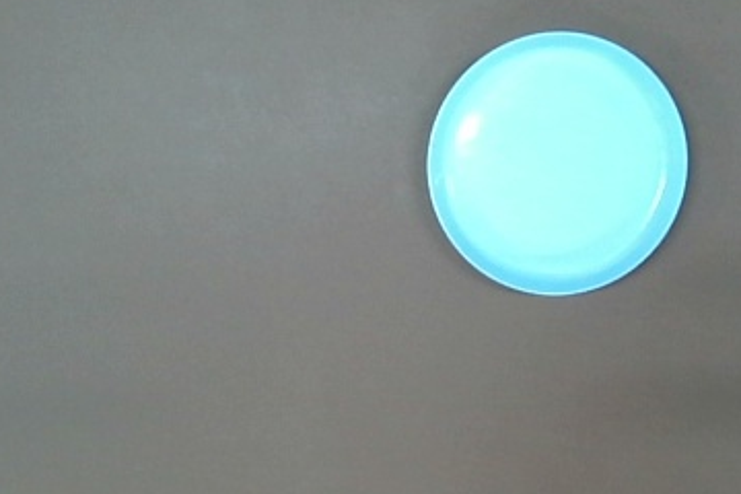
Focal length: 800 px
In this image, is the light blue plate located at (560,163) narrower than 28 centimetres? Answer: Yep.
